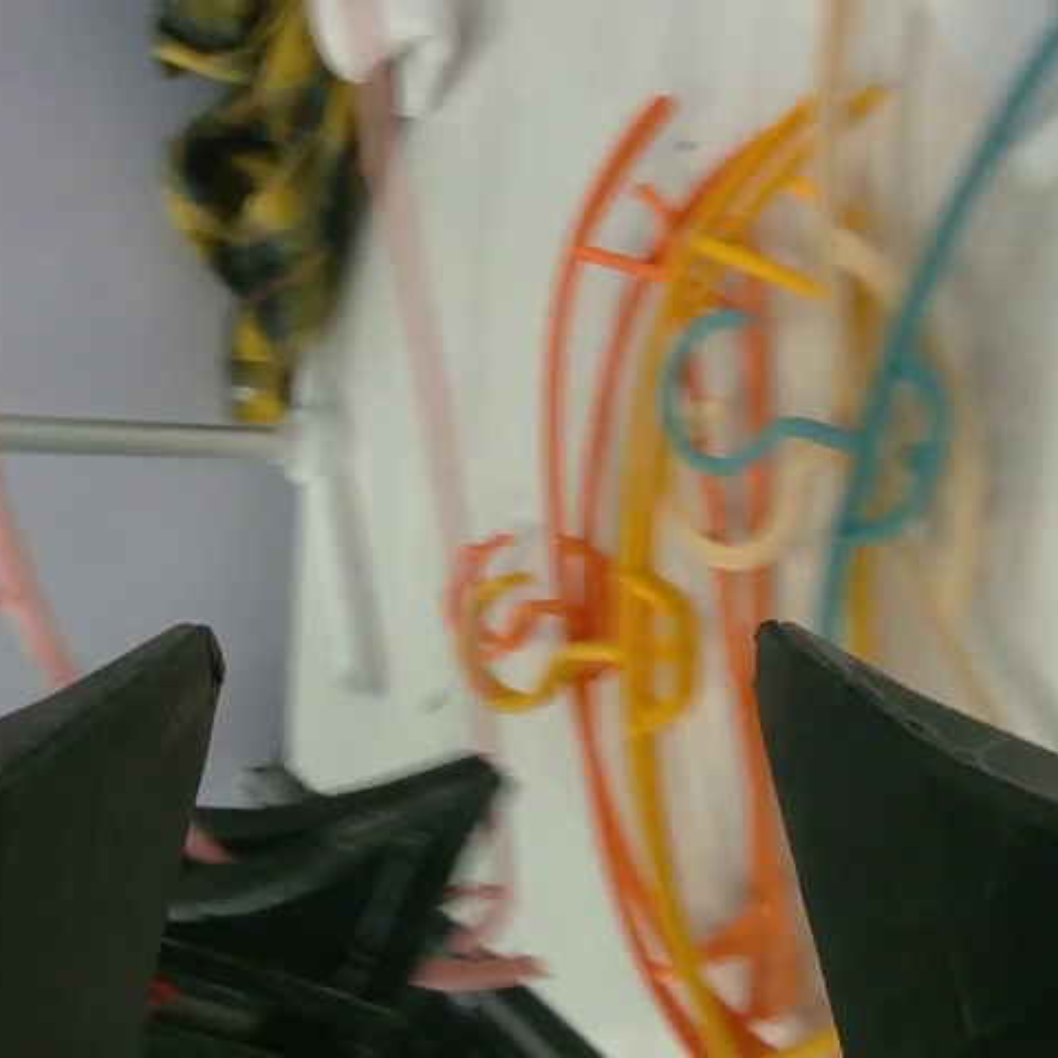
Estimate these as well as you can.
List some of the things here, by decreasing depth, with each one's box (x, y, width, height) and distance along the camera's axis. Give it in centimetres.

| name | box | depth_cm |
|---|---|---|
| black and yellow cloth | [154, 0, 214, 423] | 69.2 |
| yellow plastic hanger | [615, 104, 196, 954] | 36.0 |
| beige plastic hanger | [670, 216, 317, 403] | 31.0 |

